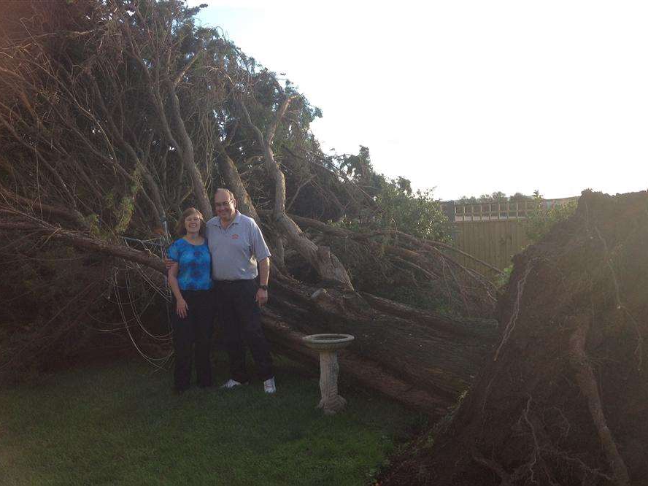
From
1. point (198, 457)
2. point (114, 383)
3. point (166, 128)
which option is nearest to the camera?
point (198, 457)

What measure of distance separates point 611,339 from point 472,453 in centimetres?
95

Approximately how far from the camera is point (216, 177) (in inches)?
346

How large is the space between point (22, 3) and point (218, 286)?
4.23 metres

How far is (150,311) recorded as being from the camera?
744 cm

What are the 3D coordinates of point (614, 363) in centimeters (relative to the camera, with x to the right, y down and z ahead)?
(150, 62, 289)

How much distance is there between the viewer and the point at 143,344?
720 cm

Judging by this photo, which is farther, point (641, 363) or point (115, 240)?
point (115, 240)

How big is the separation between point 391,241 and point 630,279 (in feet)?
15.8

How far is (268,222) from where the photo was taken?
8527 mm

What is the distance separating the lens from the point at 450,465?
3074mm

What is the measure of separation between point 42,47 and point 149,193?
89.3 inches

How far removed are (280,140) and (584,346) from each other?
6.96 metres

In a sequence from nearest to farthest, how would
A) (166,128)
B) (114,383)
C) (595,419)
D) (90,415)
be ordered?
(595,419) → (90,415) → (114,383) → (166,128)

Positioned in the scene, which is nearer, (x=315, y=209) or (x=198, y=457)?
(x=198, y=457)

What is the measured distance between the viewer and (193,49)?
823 cm

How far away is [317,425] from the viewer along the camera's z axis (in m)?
4.43

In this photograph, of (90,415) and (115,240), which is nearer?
(90,415)

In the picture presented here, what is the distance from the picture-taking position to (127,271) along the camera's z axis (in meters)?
6.30

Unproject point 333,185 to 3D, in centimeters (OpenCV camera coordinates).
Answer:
(16, -100, 982)

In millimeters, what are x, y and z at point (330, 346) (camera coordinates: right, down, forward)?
(56, 839, 4527)

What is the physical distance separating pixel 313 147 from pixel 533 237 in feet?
13.2

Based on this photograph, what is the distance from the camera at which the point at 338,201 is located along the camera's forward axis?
376 inches
